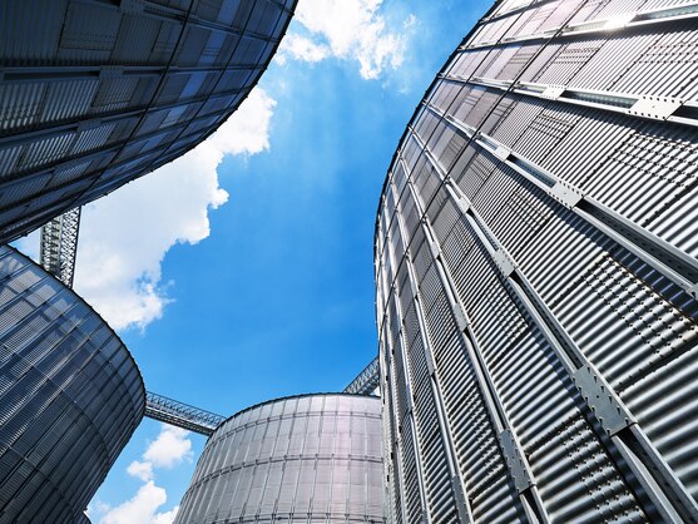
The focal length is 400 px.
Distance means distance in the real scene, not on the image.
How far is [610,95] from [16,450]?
2107 cm

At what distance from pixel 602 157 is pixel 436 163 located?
762cm

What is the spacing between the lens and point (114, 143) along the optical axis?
35.6ft

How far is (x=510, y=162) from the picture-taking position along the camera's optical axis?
884 cm

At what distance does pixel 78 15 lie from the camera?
678 centimetres

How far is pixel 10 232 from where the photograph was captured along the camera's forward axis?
10614mm

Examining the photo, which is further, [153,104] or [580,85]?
[153,104]

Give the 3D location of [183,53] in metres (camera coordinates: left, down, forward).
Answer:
(4.32, -5.46, 10.42)

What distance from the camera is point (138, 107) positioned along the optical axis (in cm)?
1027

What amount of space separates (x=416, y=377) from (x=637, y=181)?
23.4ft

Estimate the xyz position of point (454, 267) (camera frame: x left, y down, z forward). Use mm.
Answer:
(-2616, 141, 9821)

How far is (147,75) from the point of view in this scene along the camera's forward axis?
9559 mm

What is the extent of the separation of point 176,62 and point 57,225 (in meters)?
23.4

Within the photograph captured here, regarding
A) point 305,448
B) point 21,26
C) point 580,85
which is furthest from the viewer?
point 305,448

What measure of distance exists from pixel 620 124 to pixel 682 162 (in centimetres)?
162

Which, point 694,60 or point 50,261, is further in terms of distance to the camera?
point 50,261

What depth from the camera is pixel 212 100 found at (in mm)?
15273

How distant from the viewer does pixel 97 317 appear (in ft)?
64.7

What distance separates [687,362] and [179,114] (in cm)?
1424

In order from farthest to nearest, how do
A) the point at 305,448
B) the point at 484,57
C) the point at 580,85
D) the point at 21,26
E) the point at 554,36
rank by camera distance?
the point at 305,448, the point at 484,57, the point at 554,36, the point at 580,85, the point at 21,26

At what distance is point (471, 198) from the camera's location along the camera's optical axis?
32.9 feet

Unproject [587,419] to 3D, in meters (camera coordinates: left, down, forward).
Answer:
(-2.94, 1.94, 4.87)

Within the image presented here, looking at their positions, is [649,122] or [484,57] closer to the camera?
[649,122]
